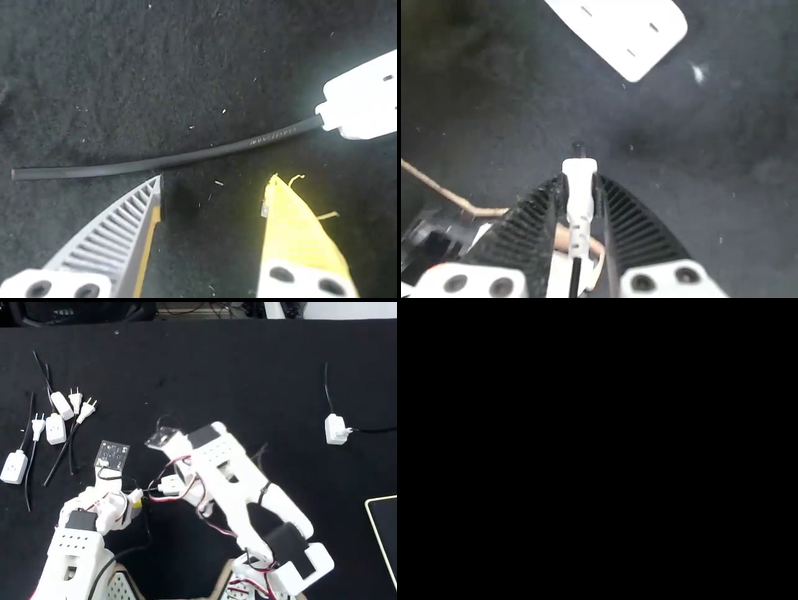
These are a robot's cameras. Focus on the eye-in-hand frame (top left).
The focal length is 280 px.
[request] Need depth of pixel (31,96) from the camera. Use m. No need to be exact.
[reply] 0.13
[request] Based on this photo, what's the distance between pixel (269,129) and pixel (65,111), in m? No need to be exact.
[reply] 0.09
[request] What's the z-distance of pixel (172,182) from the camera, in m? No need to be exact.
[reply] 0.13
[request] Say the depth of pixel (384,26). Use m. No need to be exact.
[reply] 0.13
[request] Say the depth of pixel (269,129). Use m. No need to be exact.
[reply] 0.13
